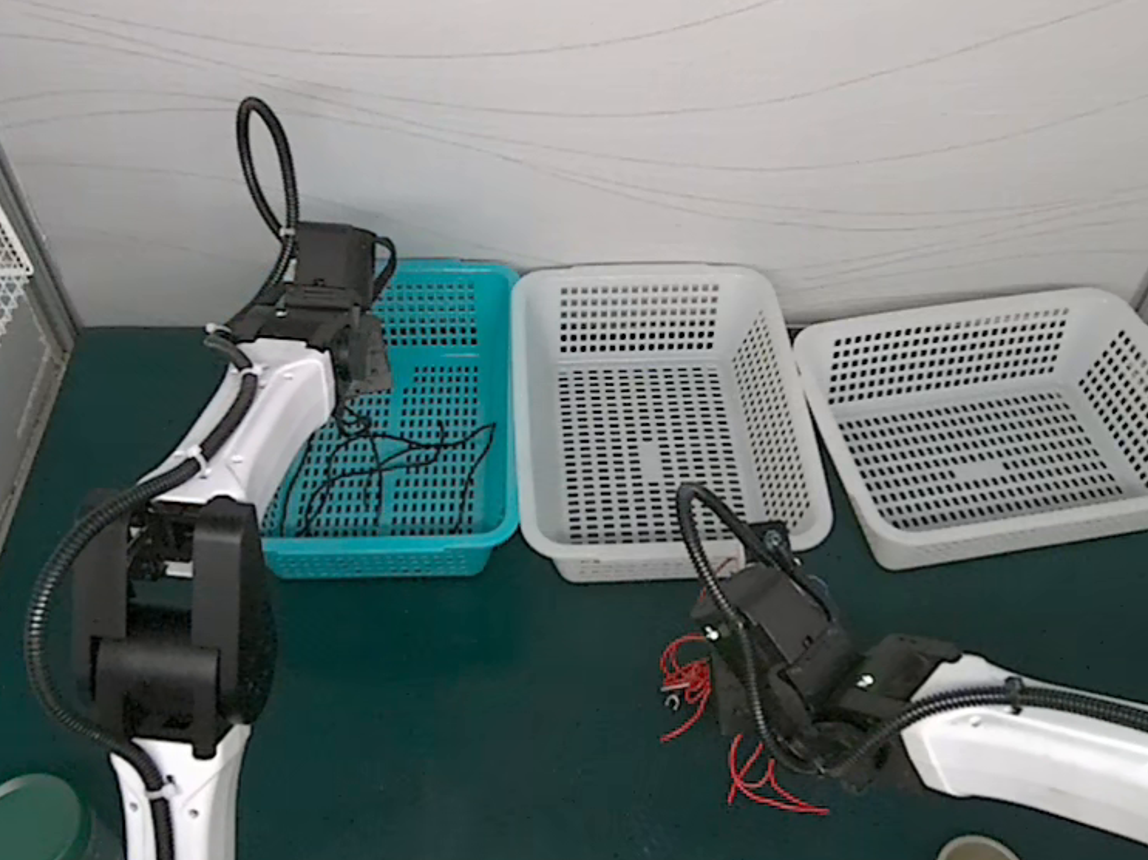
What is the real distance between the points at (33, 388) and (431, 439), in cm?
44.8
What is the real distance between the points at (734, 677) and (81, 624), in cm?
38.3
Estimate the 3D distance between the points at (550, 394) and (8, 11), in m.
0.609
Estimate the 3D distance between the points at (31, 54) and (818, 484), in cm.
80.3
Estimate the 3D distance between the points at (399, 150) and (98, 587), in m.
0.663
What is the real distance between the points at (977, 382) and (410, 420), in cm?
56.1
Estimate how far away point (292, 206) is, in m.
0.844
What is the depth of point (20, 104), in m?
1.054
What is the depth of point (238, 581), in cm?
58.9
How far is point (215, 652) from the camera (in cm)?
59.9
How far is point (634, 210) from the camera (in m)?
1.194
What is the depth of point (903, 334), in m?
1.037
